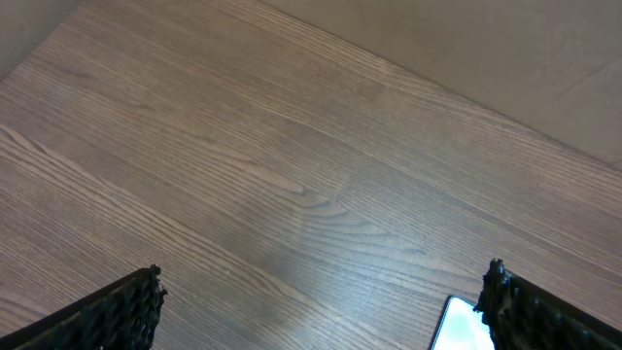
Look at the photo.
Measure how far the phone at 463,334 sits above or below the gripper's centerline in the wrist view. Tell me briefly. Just 279 millimetres down.
The phone at 463,334, relative to the gripper: left side or right side? Tell me briefly. From what I can see, right.
Along the approach direction, how far is the phone at 463,334 past the fingertips? Tell me briefly. 194 millimetres along the approach axis.
